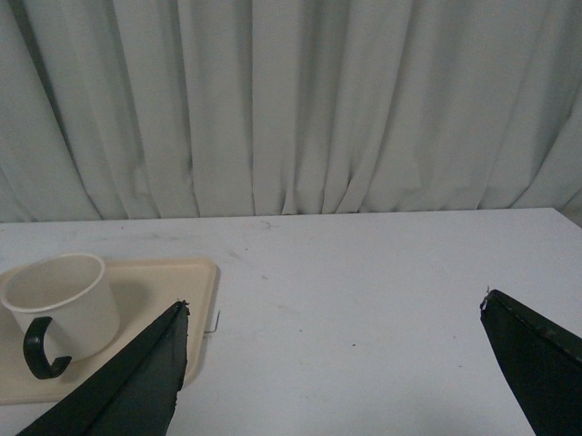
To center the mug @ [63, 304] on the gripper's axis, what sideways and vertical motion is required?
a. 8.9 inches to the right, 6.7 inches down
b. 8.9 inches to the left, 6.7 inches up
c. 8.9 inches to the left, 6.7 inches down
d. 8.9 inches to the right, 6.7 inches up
c
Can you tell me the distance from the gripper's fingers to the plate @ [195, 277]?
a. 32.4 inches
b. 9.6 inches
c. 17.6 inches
c
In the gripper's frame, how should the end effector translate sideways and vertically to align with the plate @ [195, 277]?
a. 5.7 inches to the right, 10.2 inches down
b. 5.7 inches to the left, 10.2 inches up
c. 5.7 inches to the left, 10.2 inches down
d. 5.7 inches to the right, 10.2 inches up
c
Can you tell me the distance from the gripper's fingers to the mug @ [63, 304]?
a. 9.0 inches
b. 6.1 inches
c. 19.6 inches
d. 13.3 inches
d
